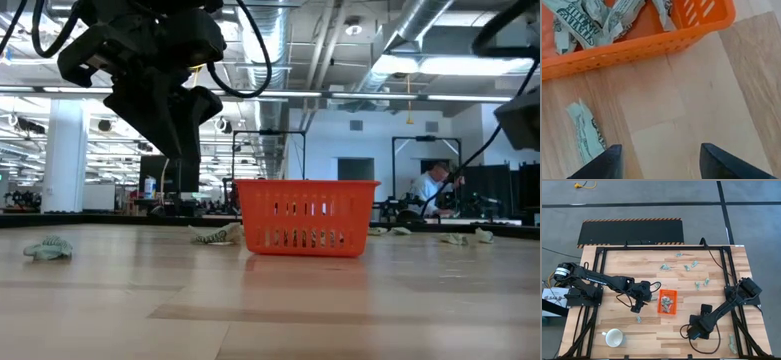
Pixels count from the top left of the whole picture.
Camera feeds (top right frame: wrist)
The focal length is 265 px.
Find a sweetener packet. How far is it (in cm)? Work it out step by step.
Pixel: (588, 130)
Edge pixels: (576, 134), (597, 126)
Apparent span = √((597 − 576)² + (134 − 126)²) = 22 px
Real span ≈ 1.5 cm
Depth = focal length × real span / apparent span = 265 × 1.5 / 22 = 18.1 cm
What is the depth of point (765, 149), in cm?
18.8
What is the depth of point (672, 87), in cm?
19.6
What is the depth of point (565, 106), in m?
0.196
